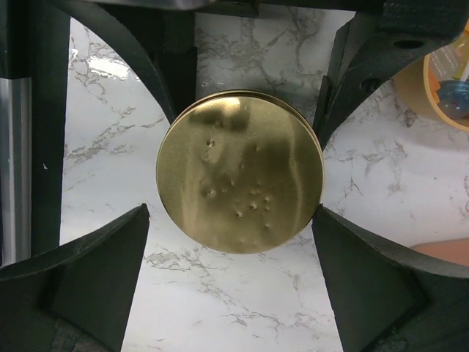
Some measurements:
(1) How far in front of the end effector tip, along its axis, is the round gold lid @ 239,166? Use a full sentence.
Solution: Projected onto the approach axis, the distance from the fingertips to the round gold lid @ 239,166 comes to 0.011 m.
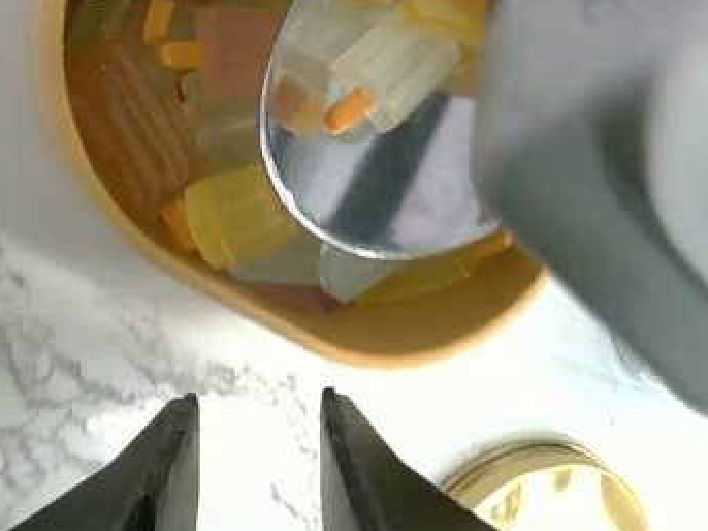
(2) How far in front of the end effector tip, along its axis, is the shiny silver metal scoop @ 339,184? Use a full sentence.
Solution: Projected onto the approach axis, the distance from the fingertips to the shiny silver metal scoop @ 339,184 comes to 0.024 m.
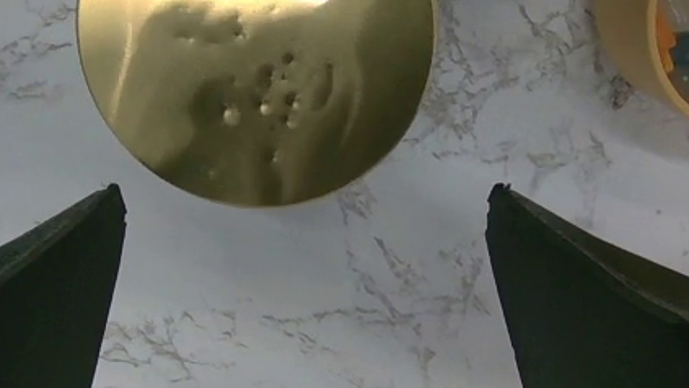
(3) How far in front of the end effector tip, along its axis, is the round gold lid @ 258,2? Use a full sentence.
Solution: Projected onto the approach axis, the distance from the fingertips to the round gold lid @ 258,2 comes to 0.029 m.
